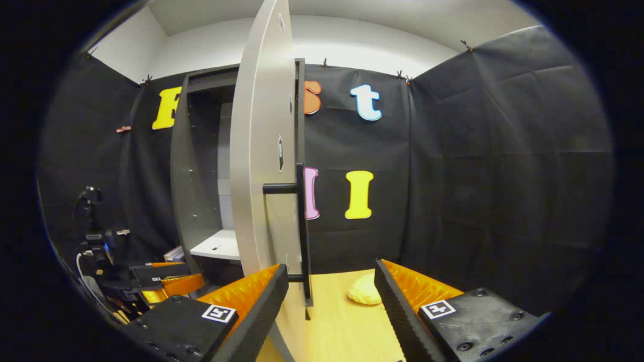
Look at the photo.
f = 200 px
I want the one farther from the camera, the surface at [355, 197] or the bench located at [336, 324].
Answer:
the surface at [355, 197]
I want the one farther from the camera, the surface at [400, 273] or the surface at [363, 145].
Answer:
the surface at [363, 145]
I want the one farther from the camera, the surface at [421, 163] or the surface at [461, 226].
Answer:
the surface at [421, 163]
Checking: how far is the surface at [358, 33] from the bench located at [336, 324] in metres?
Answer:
1.973 meters
